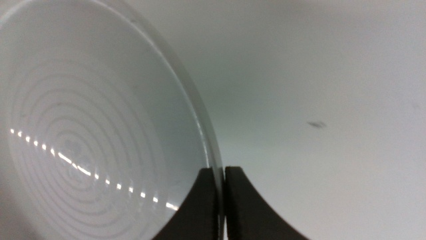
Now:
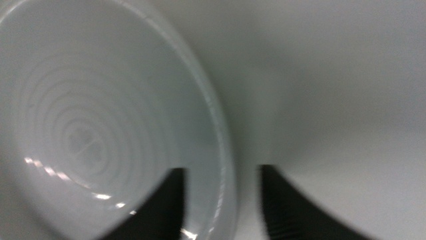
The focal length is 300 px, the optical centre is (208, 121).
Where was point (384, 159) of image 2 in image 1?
out of view
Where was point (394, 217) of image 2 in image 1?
out of view
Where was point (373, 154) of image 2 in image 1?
out of view
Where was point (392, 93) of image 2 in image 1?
out of view
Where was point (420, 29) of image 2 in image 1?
out of view
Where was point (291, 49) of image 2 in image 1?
out of view
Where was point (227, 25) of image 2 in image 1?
out of view
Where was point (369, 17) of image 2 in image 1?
out of view
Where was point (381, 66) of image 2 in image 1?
out of view
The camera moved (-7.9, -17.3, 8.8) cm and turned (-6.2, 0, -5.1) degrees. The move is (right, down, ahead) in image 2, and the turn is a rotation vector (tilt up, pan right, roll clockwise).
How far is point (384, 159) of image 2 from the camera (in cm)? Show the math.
Same point in image 1: out of view, so can't triangulate
Estimated depth ≈ 11.0 cm
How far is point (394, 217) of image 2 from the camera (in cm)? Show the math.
Same point in image 1: out of view, so can't triangulate
Estimated depth ≈ 11.3 cm
